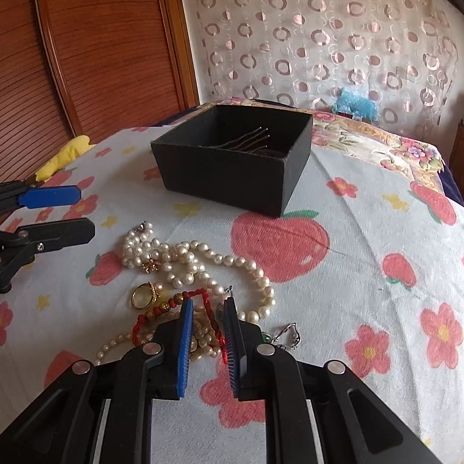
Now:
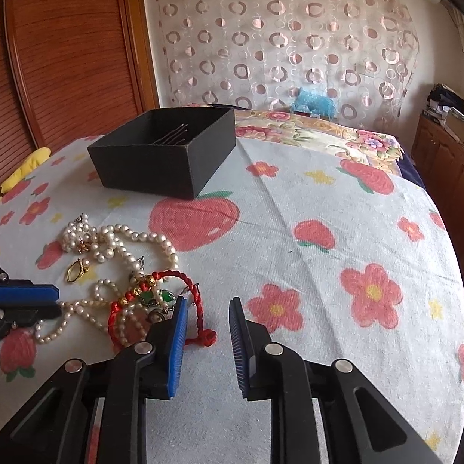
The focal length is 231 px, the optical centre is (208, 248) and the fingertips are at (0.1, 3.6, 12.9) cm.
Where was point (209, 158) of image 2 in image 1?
[296, 172]
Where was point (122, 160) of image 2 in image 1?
[197, 165]
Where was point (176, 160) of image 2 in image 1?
[268, 173]
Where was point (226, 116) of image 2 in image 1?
[309, 124]
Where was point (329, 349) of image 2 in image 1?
[407, 390]
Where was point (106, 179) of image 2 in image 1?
[171, 181]
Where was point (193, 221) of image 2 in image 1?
[283, 246]
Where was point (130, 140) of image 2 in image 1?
[194, 139]
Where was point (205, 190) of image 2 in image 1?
[290, 207]
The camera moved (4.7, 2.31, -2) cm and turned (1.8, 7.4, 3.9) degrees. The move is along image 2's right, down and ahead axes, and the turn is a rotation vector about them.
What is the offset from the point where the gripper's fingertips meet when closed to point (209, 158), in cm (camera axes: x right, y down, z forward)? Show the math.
In image 1: (296, 172)
Lens distortion: too large to triangulate
Depth ≈ 21.9 cm
Right of the camera ≈ 0.1 cm
Down from the camera ≈ -9.0 cm
Offset = (right, down, depth) - fingertips = (0.1, -9.0, 21.9) - (0.1, 3.6, 12.9) = (0.0, -12.6, 9.0) cm
Is that point where the fingertips would close? no
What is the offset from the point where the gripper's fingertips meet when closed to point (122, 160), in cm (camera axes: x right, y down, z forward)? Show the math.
In image 1: (197, 165)
Lens distortion: too large to triangulate
Depth ≈ 20.8 cm
Right of the camera ≈ -8.6 cm
Down from the camera ≈ -8.7 cm
Offset = (right, down, depth) - fingertips = (-8.6, -8.7, 20.8) - (0.1, 3.6, 12.9) = (-8.7, -12.3, 7.9) cm
Is that point where the fingertips would close? no
